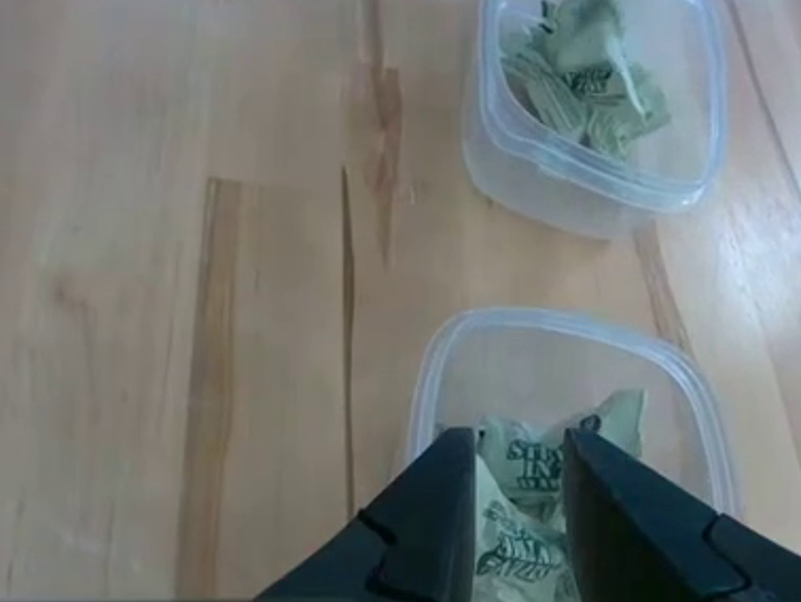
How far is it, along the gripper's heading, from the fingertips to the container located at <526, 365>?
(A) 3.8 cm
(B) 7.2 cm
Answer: B
